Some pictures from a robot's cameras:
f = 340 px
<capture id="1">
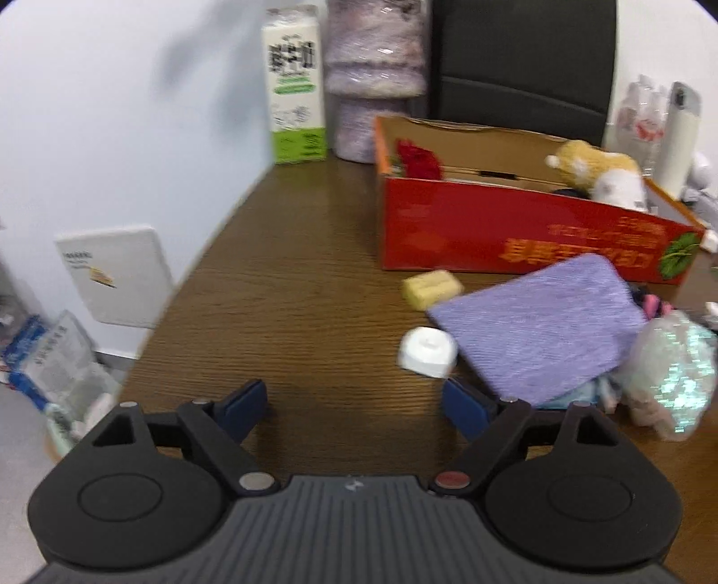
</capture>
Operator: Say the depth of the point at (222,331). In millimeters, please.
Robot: Approximately 200 mm.
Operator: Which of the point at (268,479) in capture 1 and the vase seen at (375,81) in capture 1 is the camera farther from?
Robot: The vase seen at (375,81) in capture 1 is the farther one.
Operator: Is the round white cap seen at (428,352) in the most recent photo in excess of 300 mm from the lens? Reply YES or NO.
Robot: NO
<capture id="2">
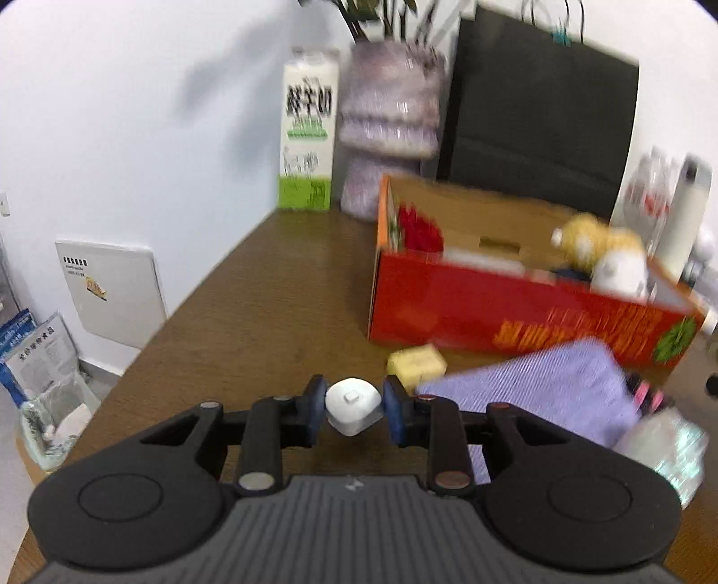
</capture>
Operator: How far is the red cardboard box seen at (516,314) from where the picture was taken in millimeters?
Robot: Approximately 203 mm.
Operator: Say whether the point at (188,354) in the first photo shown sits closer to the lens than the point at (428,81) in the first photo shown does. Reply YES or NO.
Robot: YES
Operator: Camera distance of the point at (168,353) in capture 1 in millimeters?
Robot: That's 186 mm.
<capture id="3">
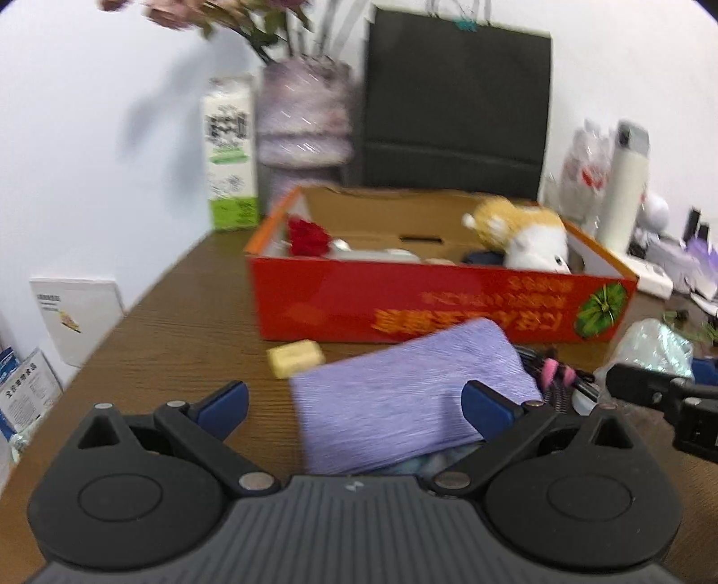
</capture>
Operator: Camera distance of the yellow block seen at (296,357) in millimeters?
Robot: That's 221 mm.
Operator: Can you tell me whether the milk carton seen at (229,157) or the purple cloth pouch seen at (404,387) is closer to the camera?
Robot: The purple cloth pouch is closer to the camera.
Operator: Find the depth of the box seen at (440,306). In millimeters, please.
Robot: I'd say 231 mm.
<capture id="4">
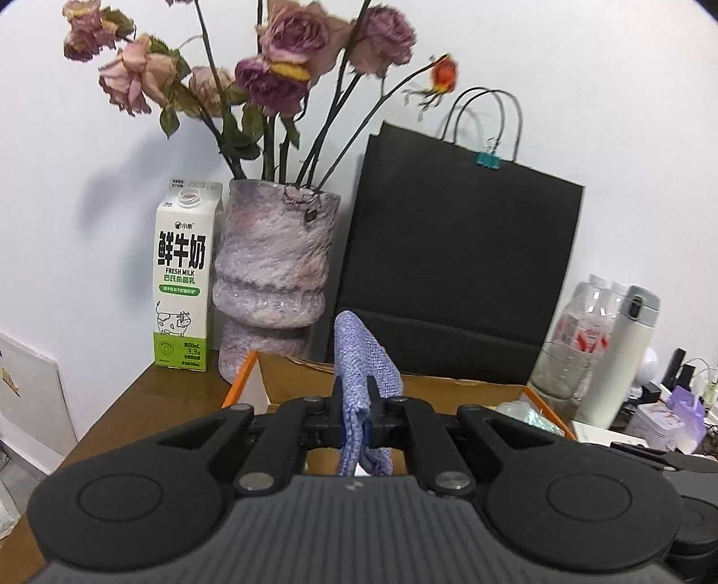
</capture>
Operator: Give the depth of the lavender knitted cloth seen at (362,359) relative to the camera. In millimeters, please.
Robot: Somewhere near 138 mm.
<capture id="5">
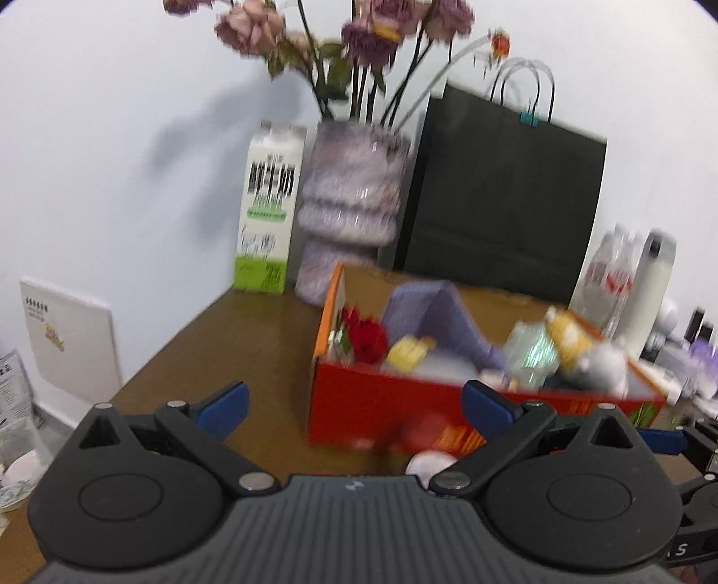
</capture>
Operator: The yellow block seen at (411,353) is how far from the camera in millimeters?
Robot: That's 245 mm.
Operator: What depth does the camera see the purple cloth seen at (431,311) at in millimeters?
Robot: It's 279 mm away.
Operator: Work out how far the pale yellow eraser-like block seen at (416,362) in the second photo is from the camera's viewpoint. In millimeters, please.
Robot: Roughly 203 mm.
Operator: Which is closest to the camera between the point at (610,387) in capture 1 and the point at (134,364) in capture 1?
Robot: It looks like the point at (610,387) in capture 1 is nearer.
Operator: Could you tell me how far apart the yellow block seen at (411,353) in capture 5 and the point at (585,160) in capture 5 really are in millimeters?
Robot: It's about 376 mm.
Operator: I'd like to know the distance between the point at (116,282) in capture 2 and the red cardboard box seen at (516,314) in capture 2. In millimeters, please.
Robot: approx 893 mm
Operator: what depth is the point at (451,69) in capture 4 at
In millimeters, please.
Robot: Around 200 mm.
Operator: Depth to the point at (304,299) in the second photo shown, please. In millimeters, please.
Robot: Roughly 274 mm from the viewpoint.
